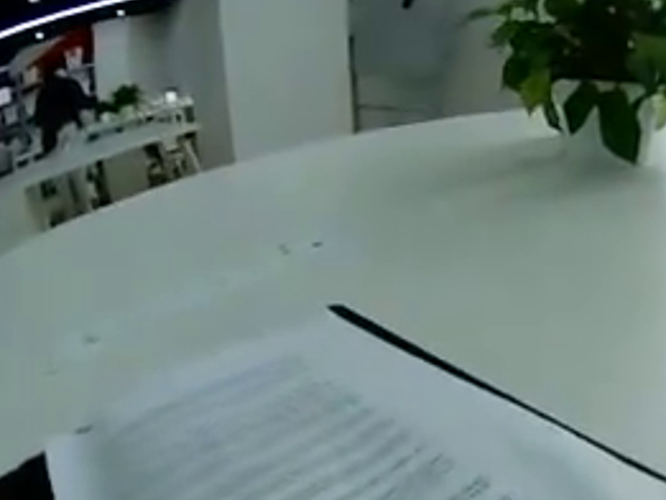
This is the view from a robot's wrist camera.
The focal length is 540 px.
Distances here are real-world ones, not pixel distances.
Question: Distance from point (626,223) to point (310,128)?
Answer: ~2627 millimeters.

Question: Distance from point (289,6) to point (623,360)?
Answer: ~2836 millimeters.

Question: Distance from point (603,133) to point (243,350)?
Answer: ~526 millimeters.

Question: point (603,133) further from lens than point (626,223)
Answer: Yep.

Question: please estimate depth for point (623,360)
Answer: ~266 millimeters.

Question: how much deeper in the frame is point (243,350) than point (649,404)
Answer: ~107 millimeters.

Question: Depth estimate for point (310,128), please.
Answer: ~2983 millimeters.

